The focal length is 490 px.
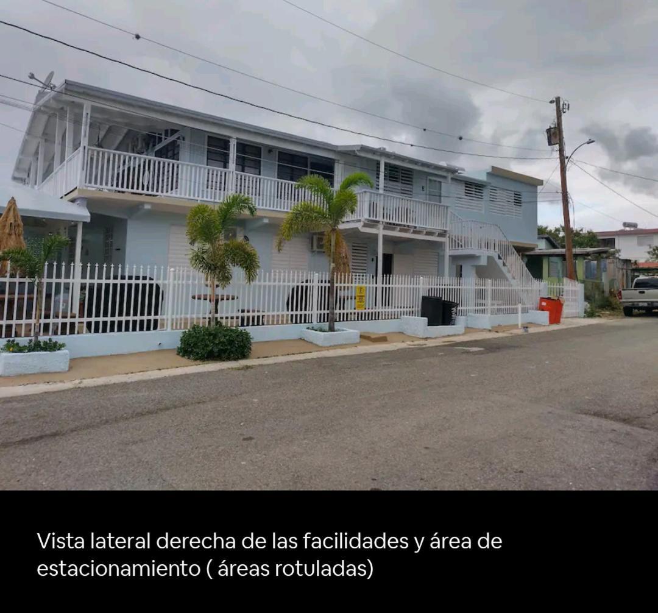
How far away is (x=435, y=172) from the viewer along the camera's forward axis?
19.2 meters

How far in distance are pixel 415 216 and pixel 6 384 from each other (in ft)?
43.1

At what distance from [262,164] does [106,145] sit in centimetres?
569

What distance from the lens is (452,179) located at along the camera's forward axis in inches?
864

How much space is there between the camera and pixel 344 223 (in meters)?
16.1

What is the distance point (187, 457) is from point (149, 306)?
21.4ft

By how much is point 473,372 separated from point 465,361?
1.13 meters

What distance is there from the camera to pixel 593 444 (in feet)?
15.5

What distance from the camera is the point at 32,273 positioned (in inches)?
311

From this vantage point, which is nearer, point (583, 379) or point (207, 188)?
point (583, 379)

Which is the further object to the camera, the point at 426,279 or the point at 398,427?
the point at 426,279

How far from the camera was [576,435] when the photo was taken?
496 centimetres

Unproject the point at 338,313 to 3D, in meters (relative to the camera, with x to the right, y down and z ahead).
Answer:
(0.25, 0.18, 12.80)

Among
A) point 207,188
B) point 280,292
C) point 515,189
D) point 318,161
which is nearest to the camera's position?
point 280,292

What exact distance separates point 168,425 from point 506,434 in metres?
3.59

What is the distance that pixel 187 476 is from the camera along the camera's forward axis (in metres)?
3.85

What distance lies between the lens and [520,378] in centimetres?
796

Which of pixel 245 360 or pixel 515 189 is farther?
pixel 515 189

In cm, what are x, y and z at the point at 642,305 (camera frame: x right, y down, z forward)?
(1425, -4, 2206)

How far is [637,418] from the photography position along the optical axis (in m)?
5.64

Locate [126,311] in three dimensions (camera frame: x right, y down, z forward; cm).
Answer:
(-418, 11, 1001)

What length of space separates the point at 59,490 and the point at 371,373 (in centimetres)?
553

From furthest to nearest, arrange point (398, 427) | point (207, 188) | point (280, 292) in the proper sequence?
point (207, 188) → point (280, 292) → point (398, 427)
